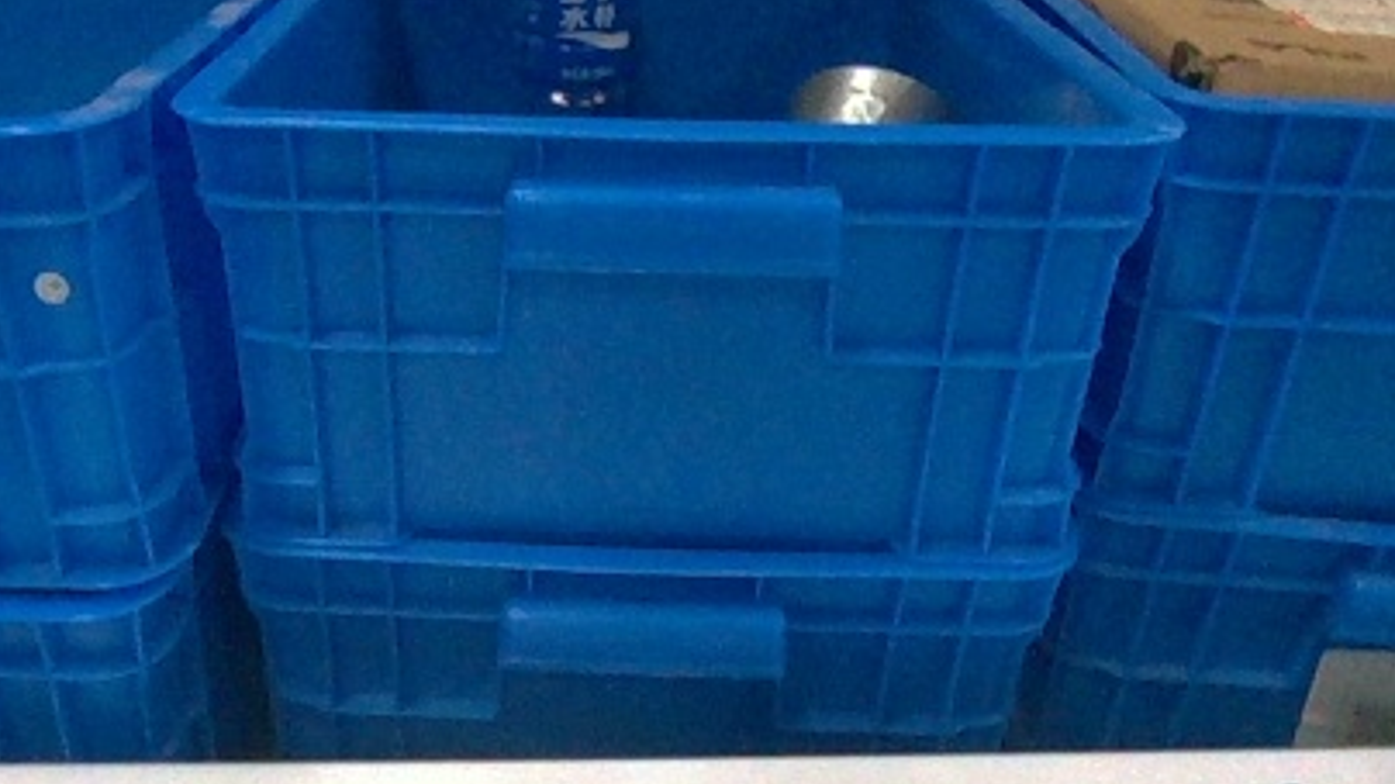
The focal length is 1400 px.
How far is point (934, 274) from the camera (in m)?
0.444
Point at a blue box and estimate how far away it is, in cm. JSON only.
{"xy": [706, 322], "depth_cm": 45.3}
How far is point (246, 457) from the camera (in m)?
0.491
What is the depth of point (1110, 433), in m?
0.521
